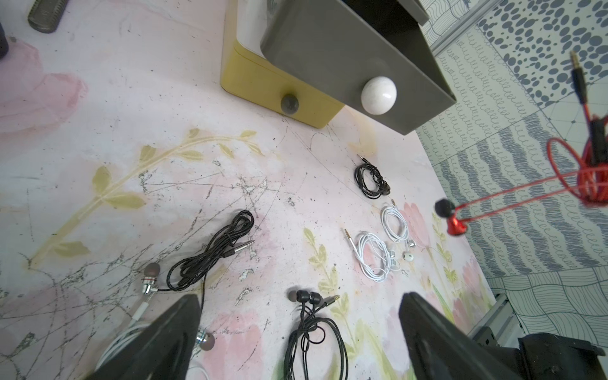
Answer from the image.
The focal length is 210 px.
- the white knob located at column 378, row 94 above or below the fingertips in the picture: above
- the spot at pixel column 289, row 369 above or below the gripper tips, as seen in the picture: below
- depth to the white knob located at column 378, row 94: 17.6 cm
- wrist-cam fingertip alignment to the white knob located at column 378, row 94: 6.5 cm to the right, 7.1 cm up
